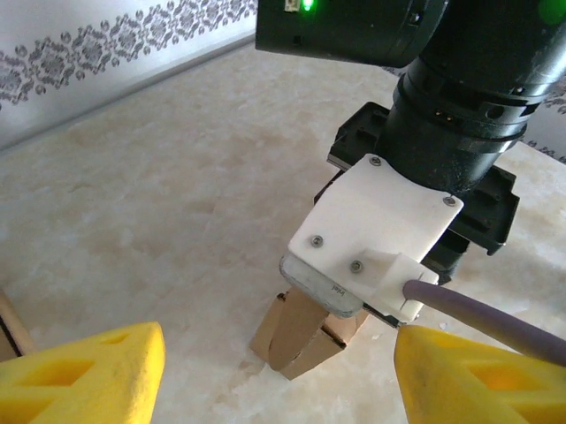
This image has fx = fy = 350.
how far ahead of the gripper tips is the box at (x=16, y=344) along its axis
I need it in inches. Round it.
7 in

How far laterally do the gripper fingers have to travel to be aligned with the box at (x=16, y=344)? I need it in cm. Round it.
25 cm to the left

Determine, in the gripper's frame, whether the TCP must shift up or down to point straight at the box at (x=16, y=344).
down

